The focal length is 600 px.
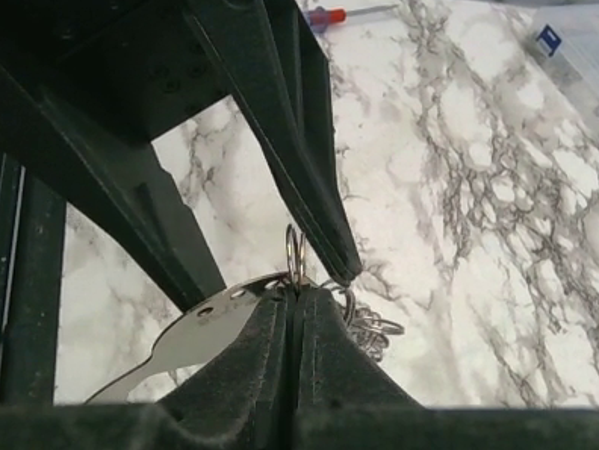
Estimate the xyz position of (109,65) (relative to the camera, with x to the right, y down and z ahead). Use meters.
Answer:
(-0.054, -0.045, 0.170)

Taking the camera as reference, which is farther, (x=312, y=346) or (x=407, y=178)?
(x=407, y=178)

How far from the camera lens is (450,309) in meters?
0.43

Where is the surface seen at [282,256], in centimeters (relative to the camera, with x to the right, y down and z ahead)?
(-1.2, 2.3, 43.1)

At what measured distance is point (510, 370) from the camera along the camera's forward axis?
1.360ft

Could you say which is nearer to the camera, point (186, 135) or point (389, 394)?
point (389, 394)

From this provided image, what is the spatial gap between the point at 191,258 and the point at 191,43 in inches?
2.49

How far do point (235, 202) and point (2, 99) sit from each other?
0.31 meters

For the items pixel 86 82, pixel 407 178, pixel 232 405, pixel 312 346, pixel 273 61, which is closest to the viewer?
pixel 232 405

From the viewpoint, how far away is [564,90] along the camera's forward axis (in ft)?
2.06

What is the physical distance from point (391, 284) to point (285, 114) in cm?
30.7

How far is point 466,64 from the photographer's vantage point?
621 millimetres

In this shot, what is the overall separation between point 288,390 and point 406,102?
50.6 centimetres

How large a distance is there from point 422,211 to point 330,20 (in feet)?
0.76

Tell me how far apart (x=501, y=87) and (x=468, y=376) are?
1.106 ft

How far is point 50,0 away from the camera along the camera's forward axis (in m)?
0.15

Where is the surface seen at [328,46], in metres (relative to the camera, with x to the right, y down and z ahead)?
(0.029, -0.177, 0.587)

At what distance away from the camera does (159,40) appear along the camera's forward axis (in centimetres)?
17.0

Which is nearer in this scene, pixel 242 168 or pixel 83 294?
pixel 83 294

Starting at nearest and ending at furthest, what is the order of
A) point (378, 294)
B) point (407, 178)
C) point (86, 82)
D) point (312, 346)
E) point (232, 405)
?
1. point (232, 405)
2. point (312, 346)
3. point (86, 82)
4. point (378, 294)
5. point (407, 178)

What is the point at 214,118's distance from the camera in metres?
0.50

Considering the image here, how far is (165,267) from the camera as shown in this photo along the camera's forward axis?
160 mm

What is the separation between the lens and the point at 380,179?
49.6 cm
